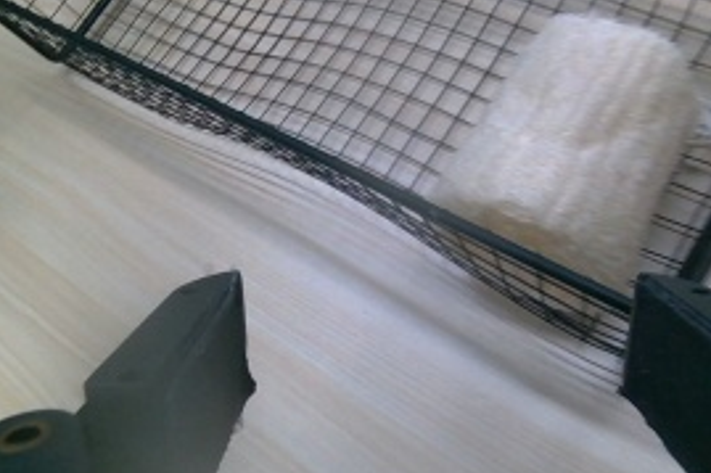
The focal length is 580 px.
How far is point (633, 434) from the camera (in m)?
0.187
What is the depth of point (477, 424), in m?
0.203
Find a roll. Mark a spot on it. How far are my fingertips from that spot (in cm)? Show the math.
Where the fingertips would meet: at (430, 305), depth ≈ 11.2 cm
Roll: at (585, 141), depth ≈ 16.1 cm
Forward = object depth − fingertip depth = 16.1 − 11.2 = 4.9 cm
Right of the fingertips ≈ 4.7 cm
Down from the fingertips ≈ -4.3 cm
Total distance = √(forward² + right² + down²) = √(4.9² + 4.7² + (-4.3)²) = 8.0 cm
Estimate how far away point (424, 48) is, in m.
0.266
